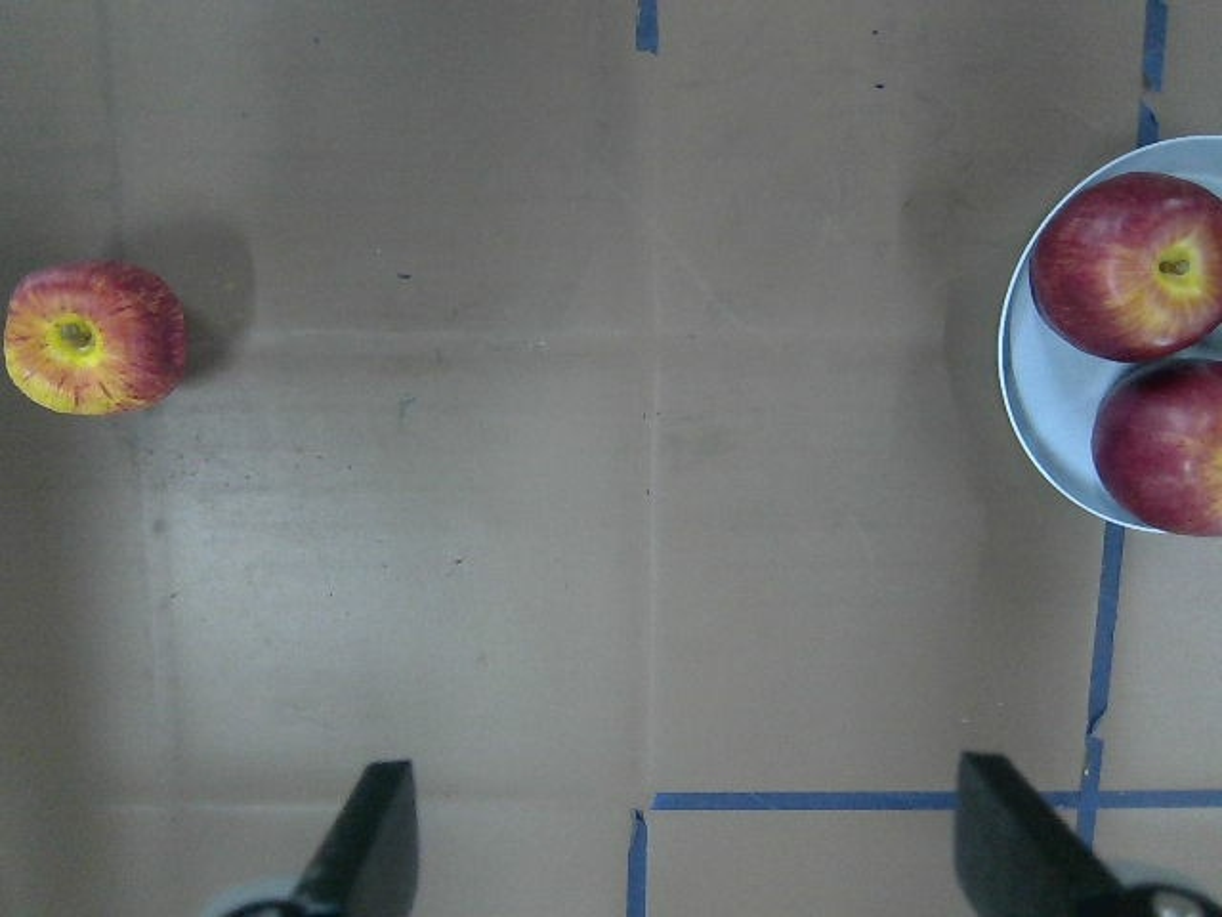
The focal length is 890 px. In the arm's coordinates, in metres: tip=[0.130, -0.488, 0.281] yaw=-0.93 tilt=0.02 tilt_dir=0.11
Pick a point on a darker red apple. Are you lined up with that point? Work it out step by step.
Darker red apple: at (1156, 440)
Where the gripper would land: (637, 529)
Offset right in the picture: about 0.223 m
Offset up in the picture: about 0.042 m
Picture right, in the arm's axes = (cos(yaw), sin(yaw)) = (cos(-0.93), sin(-0.93)) = (0.598, -0.802)
Picture up, in the arm's axes = (-sin(yaw), cos(yaw)) = (0.802, 0.598)
Move = offset right * picture right + offset up * picture up = 0.223 * (0.598, -0.802) + 0.042 * (0.802, 0.598) = (0.167, -0.154) m
New position = tip + move = (0.130, -0.488) + (0.167, -0.154) = (0.297, -0.642) m
Distance to move = sqrt(0.167^2 + (-0.154)^2) = 0.227 m
Lined up (within 0.02 m)? 0.227 >= 0.02, so no
